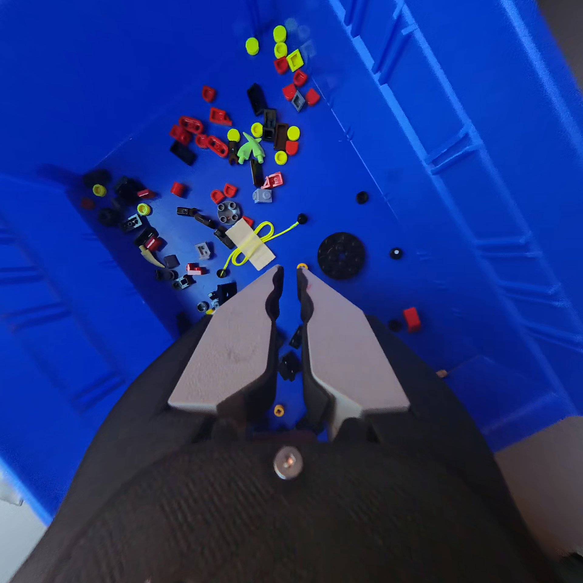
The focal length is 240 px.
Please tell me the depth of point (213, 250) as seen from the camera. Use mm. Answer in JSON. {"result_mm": 174}
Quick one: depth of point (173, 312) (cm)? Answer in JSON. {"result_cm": 18.2}
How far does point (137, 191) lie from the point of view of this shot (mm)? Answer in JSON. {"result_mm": 166}
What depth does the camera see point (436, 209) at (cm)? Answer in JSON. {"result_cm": 12.5}
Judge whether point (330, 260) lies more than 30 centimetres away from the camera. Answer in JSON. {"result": false}
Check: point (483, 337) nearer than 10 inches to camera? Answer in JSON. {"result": true}
